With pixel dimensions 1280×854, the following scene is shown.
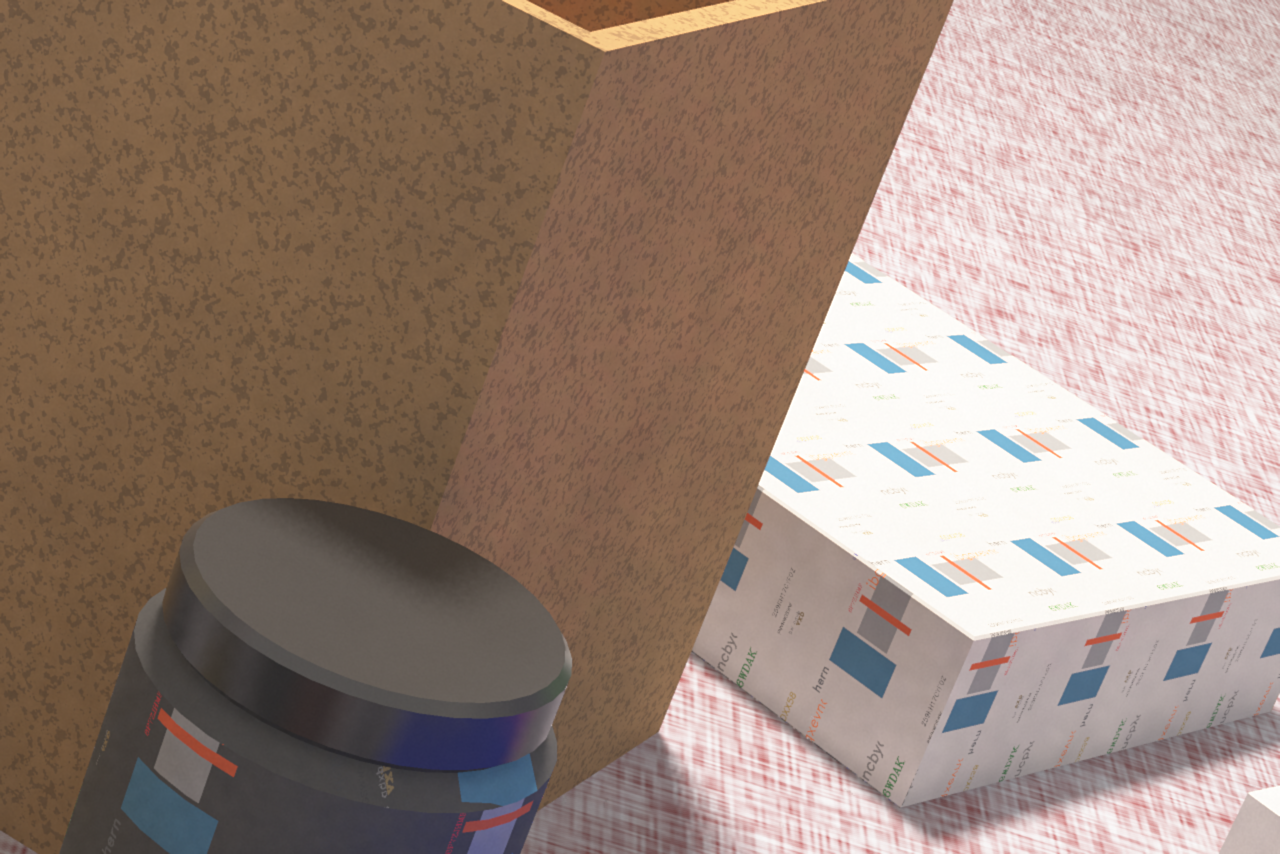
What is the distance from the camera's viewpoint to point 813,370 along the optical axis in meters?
1.03

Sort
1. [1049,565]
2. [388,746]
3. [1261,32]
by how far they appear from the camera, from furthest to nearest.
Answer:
[1261,32]
[1049,565]
[388,746]

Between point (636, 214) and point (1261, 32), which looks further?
point (1261, 32)

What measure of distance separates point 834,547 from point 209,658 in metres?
0.34

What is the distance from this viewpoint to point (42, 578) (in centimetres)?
72.5

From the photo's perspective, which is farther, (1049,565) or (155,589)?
(1049,565)

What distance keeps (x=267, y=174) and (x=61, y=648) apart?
0.390 feet

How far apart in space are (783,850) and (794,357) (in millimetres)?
126

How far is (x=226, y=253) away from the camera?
688 mm

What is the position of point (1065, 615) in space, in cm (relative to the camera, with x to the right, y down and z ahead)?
(11.6, 5.1, 92.2)

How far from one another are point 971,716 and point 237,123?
315 mm

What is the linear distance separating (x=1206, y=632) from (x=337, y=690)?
0.45m

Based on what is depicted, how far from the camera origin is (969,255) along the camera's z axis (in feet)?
4.54

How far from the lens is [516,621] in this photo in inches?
25.15

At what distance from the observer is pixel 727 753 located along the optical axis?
0.90 metres

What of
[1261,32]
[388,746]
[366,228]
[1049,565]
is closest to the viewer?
[388,746]

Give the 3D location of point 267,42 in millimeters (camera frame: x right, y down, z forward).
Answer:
(-74, -76, 674)

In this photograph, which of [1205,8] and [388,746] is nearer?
[388,746]

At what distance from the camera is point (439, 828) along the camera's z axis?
0.61 metres

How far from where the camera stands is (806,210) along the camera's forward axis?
79.8cm

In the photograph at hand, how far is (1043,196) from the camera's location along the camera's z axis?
1.50 m

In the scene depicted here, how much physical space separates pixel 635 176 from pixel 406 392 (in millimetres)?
64

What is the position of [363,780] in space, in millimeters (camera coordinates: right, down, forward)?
(-49, 63, 600)
